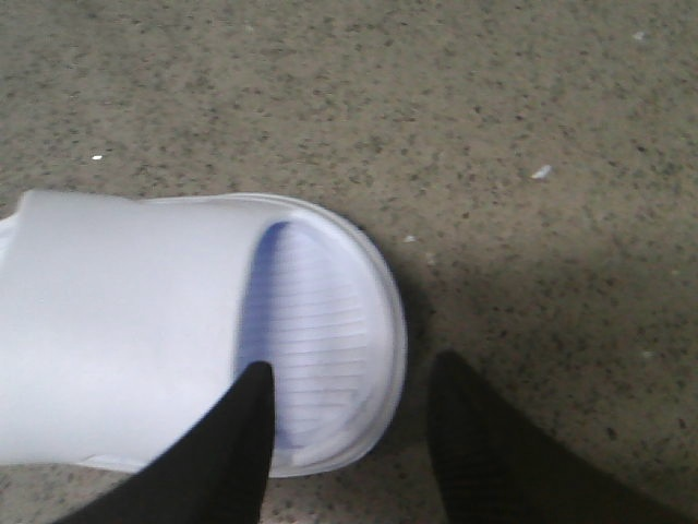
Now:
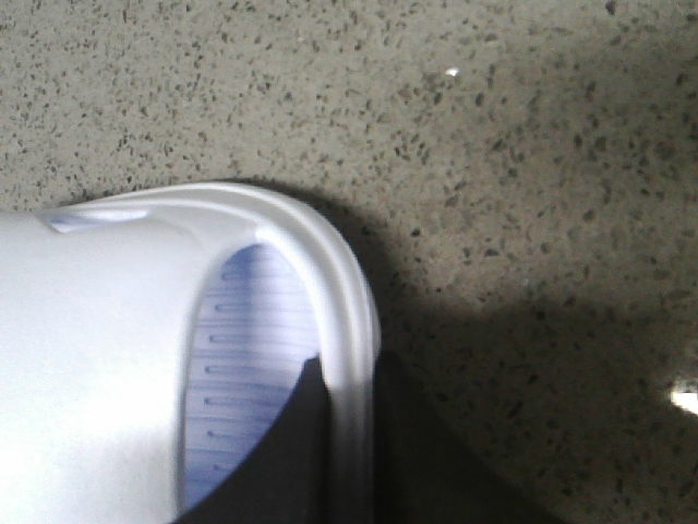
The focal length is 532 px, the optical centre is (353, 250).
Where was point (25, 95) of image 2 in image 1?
[54, 133]
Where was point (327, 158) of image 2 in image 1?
[302, 180]
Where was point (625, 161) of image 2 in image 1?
[483, 184]
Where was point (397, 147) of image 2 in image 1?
[350, 174]
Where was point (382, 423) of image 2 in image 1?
on the gripper
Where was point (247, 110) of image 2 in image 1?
[245, 150]
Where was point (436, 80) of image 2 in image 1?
[376, 137]
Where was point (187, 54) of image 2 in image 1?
[201, 113]
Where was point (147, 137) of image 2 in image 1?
[163, 164]
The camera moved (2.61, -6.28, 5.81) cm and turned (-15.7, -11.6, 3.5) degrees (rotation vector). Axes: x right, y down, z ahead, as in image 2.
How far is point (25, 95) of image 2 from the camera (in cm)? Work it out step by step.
Match in image 1: (54, 133)
Lens distortion: small
With the camera's turn undone = (54, 133) rotated by (15.7, 11.6, -3.5) degrees = (152, 1)
Parallax in x = 152 - 25 = 127 px
Pixels from centre = 152 - 353 = -201 px
Depth = (focal length * move right - pixels from centre * move ahead) / parallax = (532 * 2.61 - (-201) * 5.81) / 127 = (1388.52 - (-1167.81)) / 127 = 2556.33 / 127 = 20.1 cm
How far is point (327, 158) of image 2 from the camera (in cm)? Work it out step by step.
Match in image 1: (302, 180)
Lens distortion: small
With the camera's turn undone = (302, 180) rotated by (15.7, 11.6, -3.5) degrees = (402, 22)
Parallax in y = 22 - 158 = -136 px
Pixels from centre = 22 - 250 = -228 px
Depth = (focal length * move down - pixels from centre * move ahead) / parallax = (532 * (-6.28) - (-228) * 5.81) / (-136) = (-3340.96 - (-1324.68)) / (-136) = -2016.28 / (-136) = 14.8 cm
